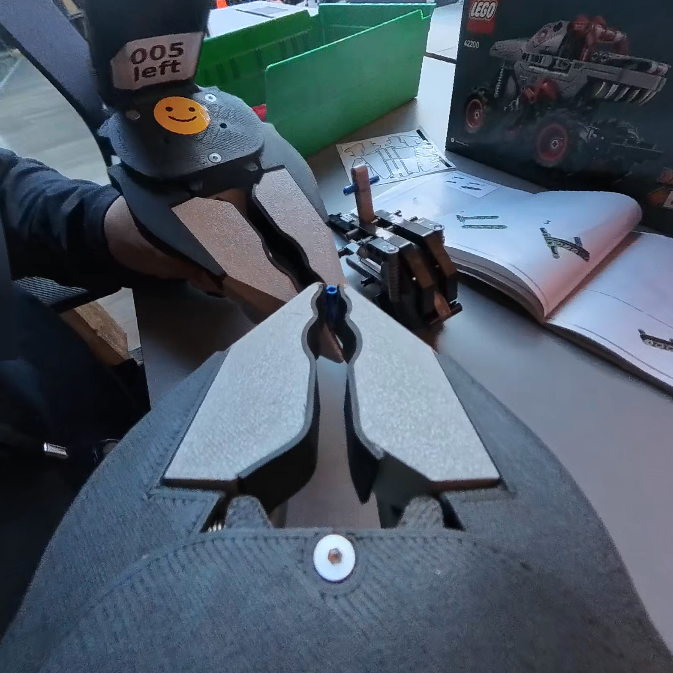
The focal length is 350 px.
* **camera-to-point at (193, 248) distance:** 0.147 metres
* **lens-to-point at (631, 509) distance:** 0.156 metres
* **depth to the point at (80, 131):** 2.993 metres
* **distance camera to the point at (54, 460):** 0.214 metres
* **the point at (631, 509) ↔ the point at (193, 248) distance:** 0.222 metres
* **the point at (54, 460)–the point at (24, 401) distance:** 0.040 metres
